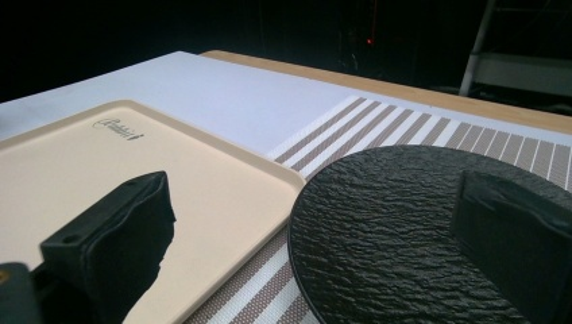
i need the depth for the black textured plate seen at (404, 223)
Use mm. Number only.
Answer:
219
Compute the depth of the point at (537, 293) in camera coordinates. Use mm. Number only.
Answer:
61
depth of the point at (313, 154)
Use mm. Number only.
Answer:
318
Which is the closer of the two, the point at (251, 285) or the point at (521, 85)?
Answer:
point at (251, 285)
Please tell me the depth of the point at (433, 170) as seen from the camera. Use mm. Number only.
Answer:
257
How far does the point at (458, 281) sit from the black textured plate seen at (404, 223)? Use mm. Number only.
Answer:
52
